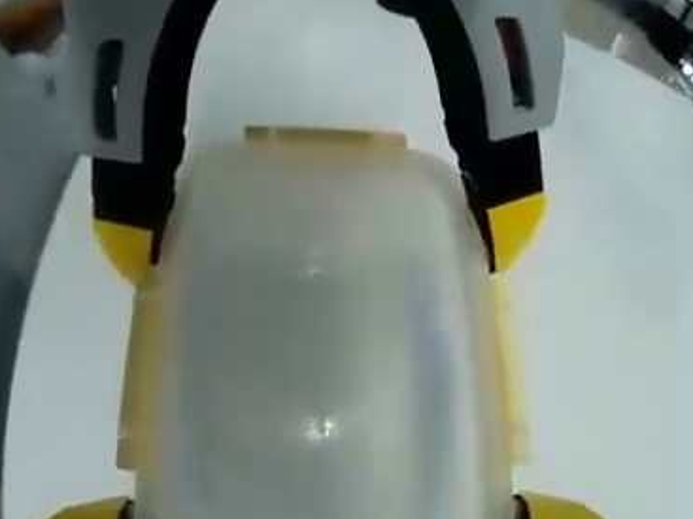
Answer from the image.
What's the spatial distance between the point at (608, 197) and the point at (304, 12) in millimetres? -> 317 millimeters
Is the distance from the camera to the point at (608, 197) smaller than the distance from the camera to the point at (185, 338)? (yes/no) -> no
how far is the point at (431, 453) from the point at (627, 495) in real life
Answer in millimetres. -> 144 millimeters
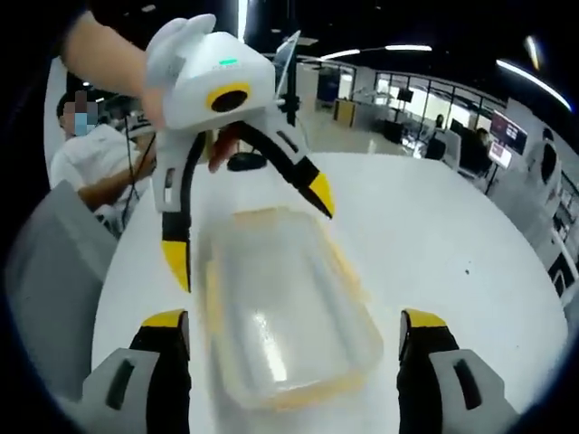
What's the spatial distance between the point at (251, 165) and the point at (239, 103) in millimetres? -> 362 millimeters
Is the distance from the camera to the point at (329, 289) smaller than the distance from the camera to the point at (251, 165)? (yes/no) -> yes
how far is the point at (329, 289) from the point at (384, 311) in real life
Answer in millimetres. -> 73 millimeters
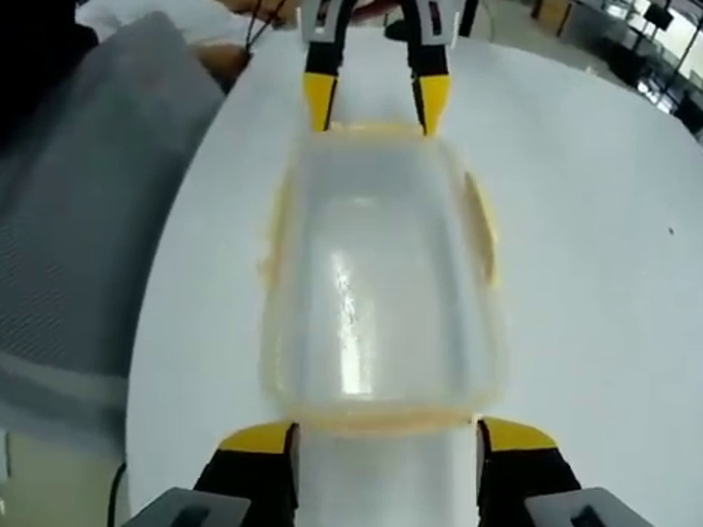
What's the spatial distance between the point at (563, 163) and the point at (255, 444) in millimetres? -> 397 millimeters
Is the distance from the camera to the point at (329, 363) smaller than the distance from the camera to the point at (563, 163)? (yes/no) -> yes
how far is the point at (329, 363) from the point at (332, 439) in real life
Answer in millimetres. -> 49 millimeters
